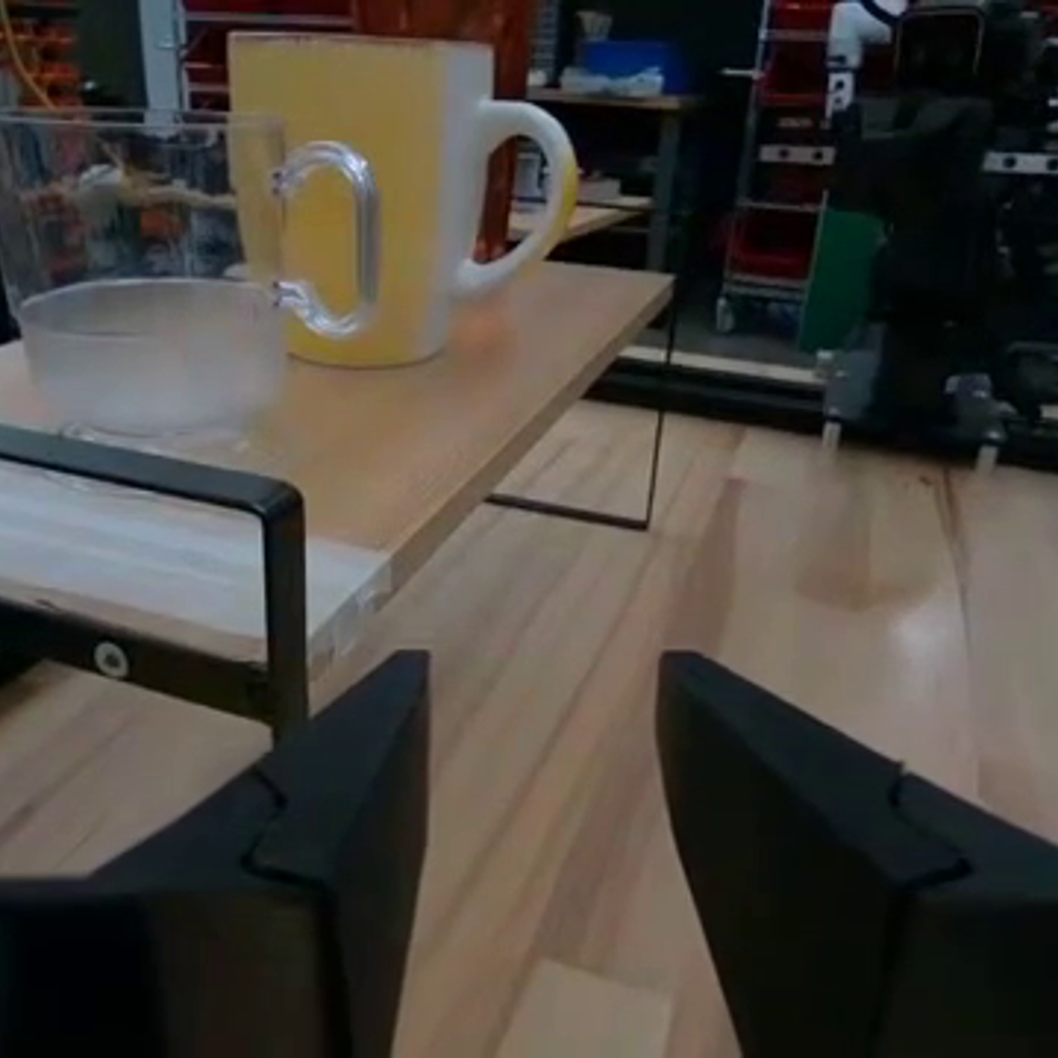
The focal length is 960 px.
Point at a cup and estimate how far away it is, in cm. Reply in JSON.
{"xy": [139, 195], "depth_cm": 22.0}
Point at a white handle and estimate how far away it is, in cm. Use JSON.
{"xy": [506, 119], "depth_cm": 30.6}
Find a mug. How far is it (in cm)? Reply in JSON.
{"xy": [374, 92], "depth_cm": 28.4}
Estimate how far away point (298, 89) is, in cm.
28.8
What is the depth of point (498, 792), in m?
0.342
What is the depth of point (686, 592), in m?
0.501
